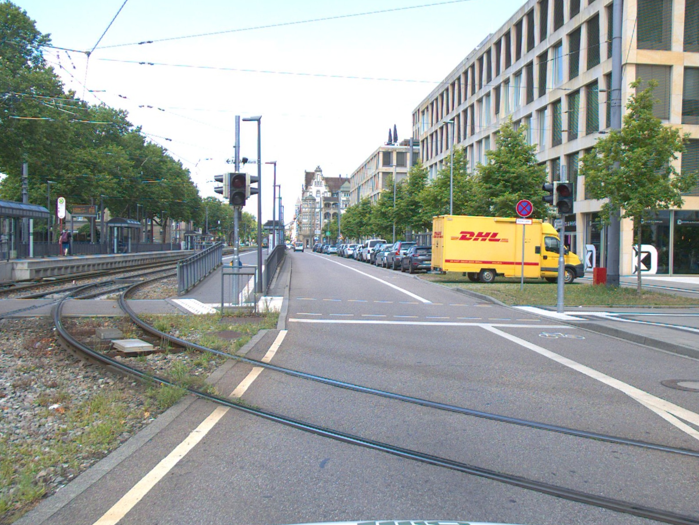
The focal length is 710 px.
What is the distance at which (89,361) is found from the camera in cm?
923

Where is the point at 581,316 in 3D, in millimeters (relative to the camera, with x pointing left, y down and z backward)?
(-4796, 1068, -14505)

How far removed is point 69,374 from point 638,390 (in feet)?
19.7

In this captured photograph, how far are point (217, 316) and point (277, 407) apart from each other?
7.23 m

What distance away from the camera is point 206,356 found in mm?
9002

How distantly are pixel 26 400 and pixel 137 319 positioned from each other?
21.8ft

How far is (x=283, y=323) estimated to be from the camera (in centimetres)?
1203

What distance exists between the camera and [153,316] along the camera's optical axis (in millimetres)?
14118

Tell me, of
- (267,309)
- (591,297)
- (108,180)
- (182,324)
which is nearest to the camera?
(182,324)

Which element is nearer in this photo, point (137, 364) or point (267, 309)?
point (137, 364)

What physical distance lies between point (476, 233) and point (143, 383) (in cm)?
2458

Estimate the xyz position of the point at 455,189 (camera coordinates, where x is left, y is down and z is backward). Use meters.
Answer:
(-7.14, -4.71, -47.50)

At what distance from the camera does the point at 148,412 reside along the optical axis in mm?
6191

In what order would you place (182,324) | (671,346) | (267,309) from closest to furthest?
(671,346), (182,324), (267,309)

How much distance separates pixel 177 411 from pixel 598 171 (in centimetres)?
1961

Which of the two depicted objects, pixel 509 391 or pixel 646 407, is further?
pixel 509 391

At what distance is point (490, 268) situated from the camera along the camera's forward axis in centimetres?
3094

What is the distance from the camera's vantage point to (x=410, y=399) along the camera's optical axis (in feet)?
21.3

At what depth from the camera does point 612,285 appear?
23.7m

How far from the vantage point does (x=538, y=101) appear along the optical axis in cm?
5085

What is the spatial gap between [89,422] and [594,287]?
1977 centimetres

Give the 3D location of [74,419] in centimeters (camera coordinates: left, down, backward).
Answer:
(234, 127, -615)

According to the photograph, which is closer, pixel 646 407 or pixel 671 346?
pixel 646 407
